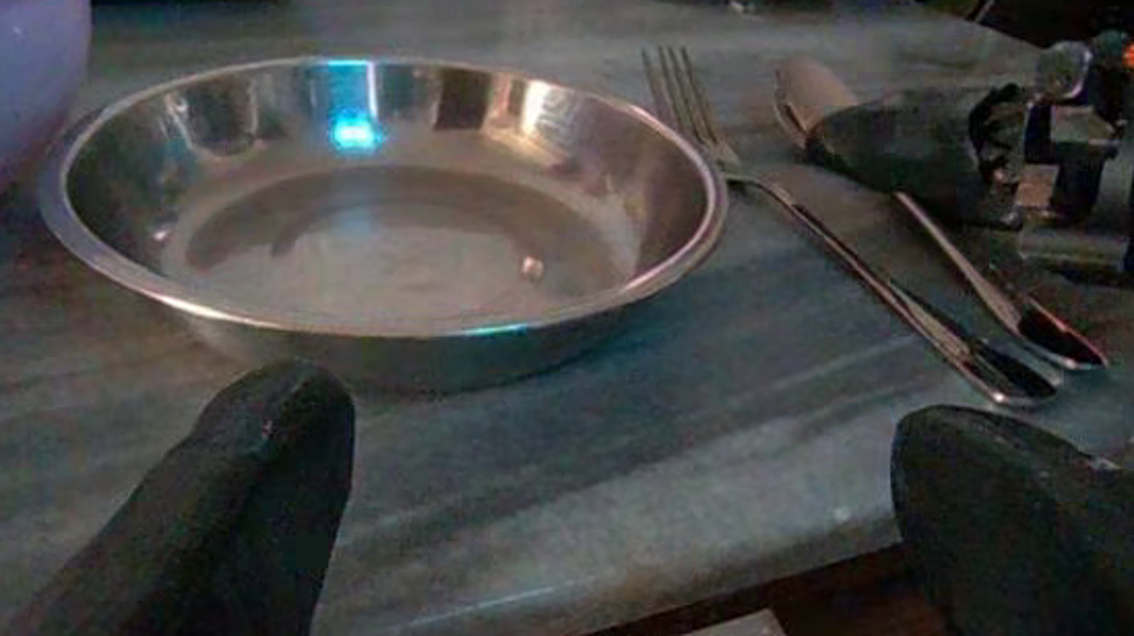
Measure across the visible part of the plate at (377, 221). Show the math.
Real size ≈ 14.3 cm
Edges: (37, 189), (710, 253)
Size in pixels = √((710 - 37)² + (253 - 189)²) = 676 px
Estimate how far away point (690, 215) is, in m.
0.205
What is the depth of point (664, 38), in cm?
42.5
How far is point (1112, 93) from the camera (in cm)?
19.0
